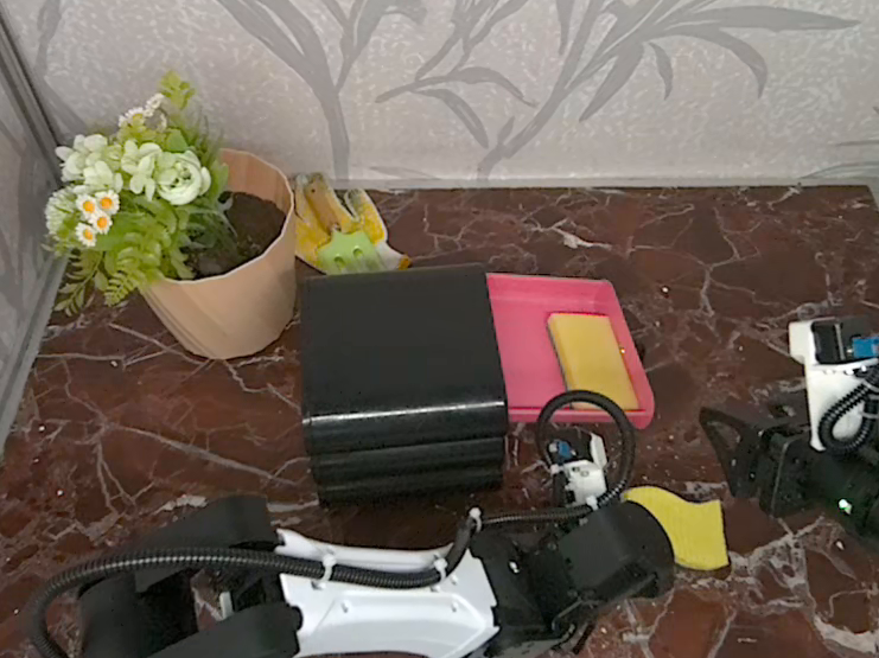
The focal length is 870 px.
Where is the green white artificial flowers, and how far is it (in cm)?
(131, 200), 81.4 cm
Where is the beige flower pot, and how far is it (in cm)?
(230, 308), 94.3 cm
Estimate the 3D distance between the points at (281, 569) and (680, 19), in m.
0.847
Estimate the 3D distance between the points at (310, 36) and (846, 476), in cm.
78.7
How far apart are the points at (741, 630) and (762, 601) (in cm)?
3.7
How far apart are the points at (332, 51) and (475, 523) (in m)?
0.665
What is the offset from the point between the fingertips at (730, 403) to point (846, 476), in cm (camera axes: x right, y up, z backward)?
4.1, -3.0, 12.1
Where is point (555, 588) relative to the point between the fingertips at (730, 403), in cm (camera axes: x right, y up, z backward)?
-15.4, -12.0, 8.6
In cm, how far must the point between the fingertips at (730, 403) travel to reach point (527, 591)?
23.2
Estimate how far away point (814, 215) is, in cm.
120.4
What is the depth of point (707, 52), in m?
1.115
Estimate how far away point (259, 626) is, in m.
0.444
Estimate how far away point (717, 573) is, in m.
0.884
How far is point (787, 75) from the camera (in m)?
1.142
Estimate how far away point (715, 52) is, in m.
1.115
